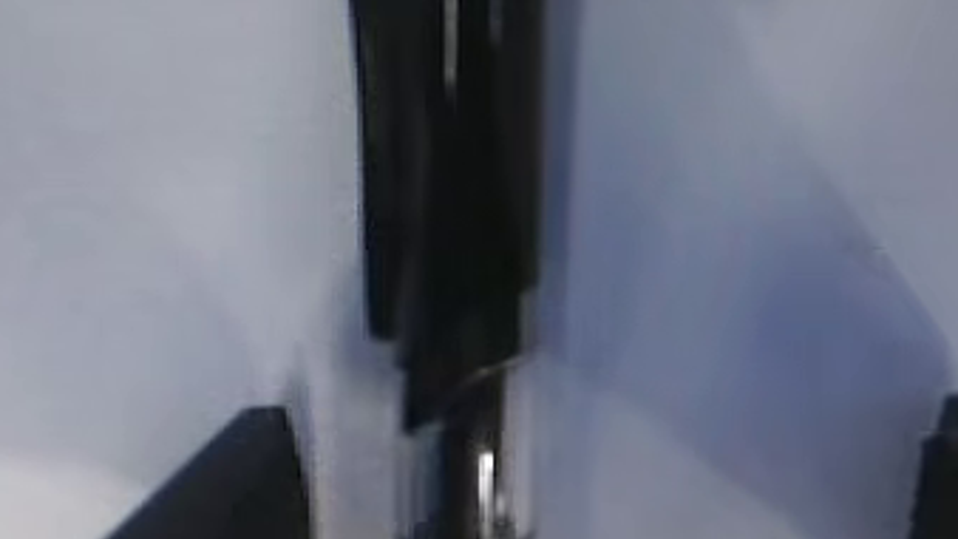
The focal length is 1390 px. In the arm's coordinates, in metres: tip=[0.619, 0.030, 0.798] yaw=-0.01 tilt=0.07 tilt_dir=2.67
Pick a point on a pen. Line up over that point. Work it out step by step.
Pen: pixel (463, 290)
Going straight down, the gripper lands at: (602, 433)
Offset right in the picture ≈ -0.010 m
Offset up in the picture ≈ 0.018 m
Picture right, in the arm's axes = (cos(yaw), sin(yaw)) = (cos(-0.01), sin(-0.01)) = (1.000, -0.010)
Picture up, in the arm's axes = (-sin(yaw), cos(yaw)) = (0.010, 1.000)
Move = offset right × picture right + offset up × picture up = -0.010 × (1.000, -0.010) + 0.018 × (0.010, 1.000) = (-0.010, 0.018) m
New position = tip + move = (0.619, 0.030) + (-0.010, 0.018) = (0.609, 0.048) m
Distance to move = √((-0.010)² + 0.018²) = 0.021 m
Lined up before the move (within 0.02 m)? 0.021 ≥ 0.02, so no
